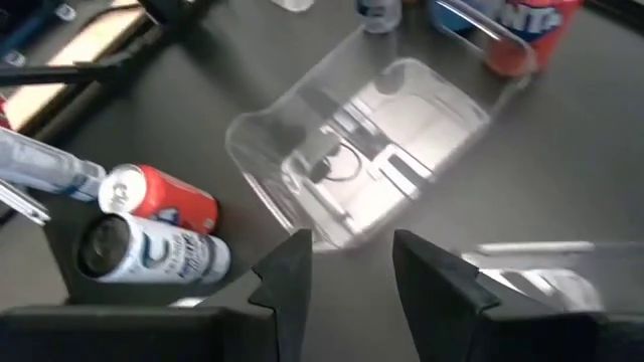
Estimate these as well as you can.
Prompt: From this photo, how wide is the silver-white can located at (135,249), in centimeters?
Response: Around 6 cm

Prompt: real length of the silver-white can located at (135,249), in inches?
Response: Around 6 in

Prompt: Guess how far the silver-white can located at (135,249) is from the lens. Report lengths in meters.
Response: Around 0.26 m

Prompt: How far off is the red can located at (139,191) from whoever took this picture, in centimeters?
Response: Around 31 cm

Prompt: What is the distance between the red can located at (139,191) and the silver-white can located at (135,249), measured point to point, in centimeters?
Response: Around 7 cm

